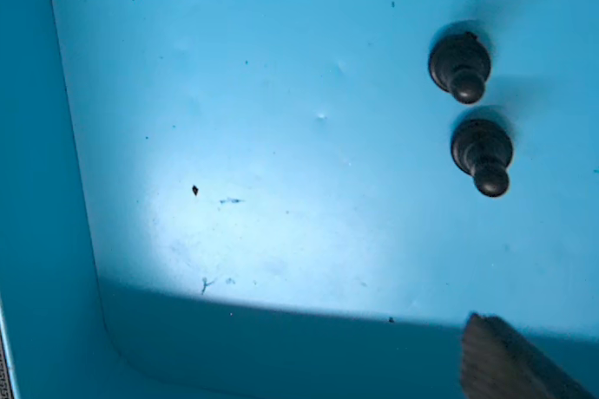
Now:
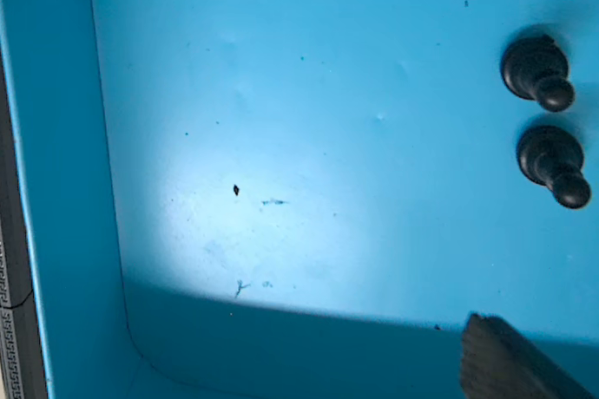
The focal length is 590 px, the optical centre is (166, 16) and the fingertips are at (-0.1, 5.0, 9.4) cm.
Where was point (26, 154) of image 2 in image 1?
out of view
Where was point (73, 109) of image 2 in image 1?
[33, 116]
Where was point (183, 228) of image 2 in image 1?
[149, 228]
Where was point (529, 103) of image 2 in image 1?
[450, 96]
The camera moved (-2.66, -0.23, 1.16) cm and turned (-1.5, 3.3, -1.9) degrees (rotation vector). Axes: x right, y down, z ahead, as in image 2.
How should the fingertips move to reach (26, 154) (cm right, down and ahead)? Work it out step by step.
Match in image 1: out of view, so can't triangulate
Depth by eye ~ 14.6 cm
Right of the camera ~ -3.5 cm
Down from the camera ~ 3.2 cm
From the fingertips = (right, down, depth) - fingertips = (-3.5, 3.2, 14.6) - (-0.1, 5.0, 9.4) = (-3.4, -1.8, 5.2) cm
Between the fingers? no
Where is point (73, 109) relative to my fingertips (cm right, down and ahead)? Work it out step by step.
Match in image 1: (33, 116)
Lens distortion: small
Corrected for the turn = (33, 116) rotated by (1.5, -3.3, 1.9) degrees = (-6, 96)
Parallax in x = -6 - 73 = -79 px
Pixels from centre = -6 - 166 = -172 px
Depth = (focal length * move right - pixels from centre * move ahead) / parallax = (590 * (-2.66) - (-172) * 1.16) / (-79) = (-1569.4 - (-199.52)) / (-79) = -1369.88 / (-79) = 17.3 cm
Right of the camera = (x - centre x) * depth / focal length = (73 - 166) * 17.3 / 590 = -2.7 cm
Down from the camera = (y - centre y) * depth / focal length = (109 - 16) * 17.3 / 590 = 2.7 cm
From the fingertips = (right, down, depth) - fingertips = (-2.7, 2.7, 17.3) - (-0.1, 5.0, 9.4) = (-2.6, -2.3, 7.9) cm
Between the fingers? no
